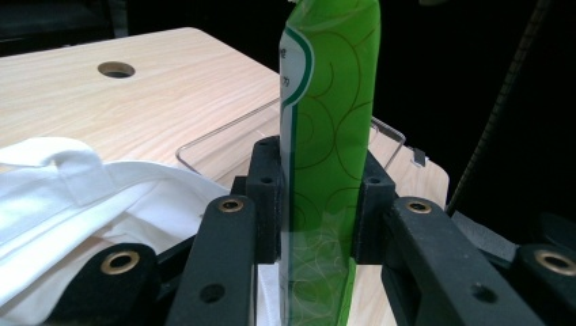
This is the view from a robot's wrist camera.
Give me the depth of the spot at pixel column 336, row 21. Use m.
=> 0.066
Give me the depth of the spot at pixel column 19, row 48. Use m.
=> 0.806
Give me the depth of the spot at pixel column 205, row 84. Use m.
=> 0.481
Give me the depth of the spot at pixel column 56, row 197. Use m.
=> 0.183
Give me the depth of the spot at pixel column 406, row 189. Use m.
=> 0.439
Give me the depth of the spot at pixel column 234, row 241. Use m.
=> 0.064
